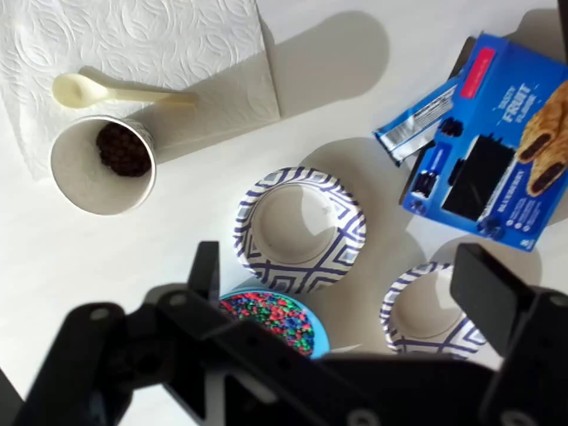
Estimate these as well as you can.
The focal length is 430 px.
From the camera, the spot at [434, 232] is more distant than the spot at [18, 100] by 109 millimetres.
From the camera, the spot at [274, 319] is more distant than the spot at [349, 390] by 436 millimetres.
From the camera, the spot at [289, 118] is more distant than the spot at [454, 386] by 393 millimetres.
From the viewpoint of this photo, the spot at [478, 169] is 492 millimetres away.
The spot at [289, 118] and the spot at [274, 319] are 233 millimetres apart.
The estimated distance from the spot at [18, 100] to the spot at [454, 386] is 495 millimetres.
